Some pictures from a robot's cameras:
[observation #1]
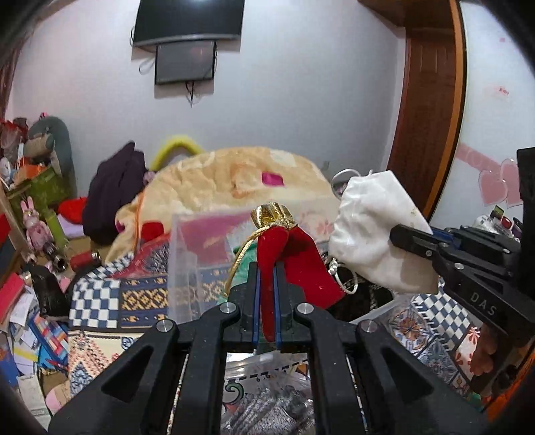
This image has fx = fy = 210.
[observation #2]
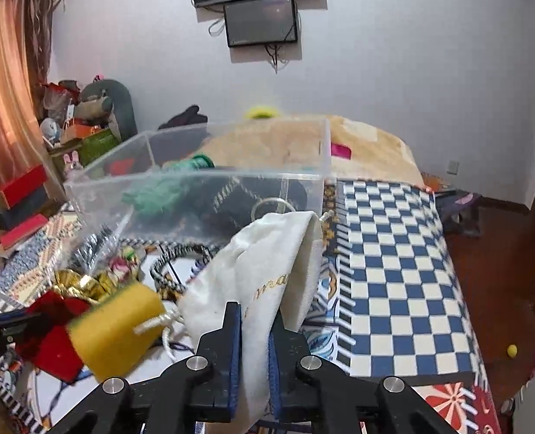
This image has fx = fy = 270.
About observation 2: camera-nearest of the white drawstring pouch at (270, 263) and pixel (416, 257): The white drawstring pouch at (270, 263)
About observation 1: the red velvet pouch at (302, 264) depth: 0.144 metres
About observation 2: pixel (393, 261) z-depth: 0.199 metres
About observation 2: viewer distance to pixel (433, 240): 0.217 metres
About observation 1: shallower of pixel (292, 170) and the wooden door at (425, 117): Pixel (292, 170)
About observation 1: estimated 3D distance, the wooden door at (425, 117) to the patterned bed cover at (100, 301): 2.404 metres
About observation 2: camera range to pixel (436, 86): 1.259 metres
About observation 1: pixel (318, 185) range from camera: 0.790 metres
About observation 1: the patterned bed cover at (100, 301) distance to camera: 0.174 metres
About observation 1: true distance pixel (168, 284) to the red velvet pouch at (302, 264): 0.100 metres
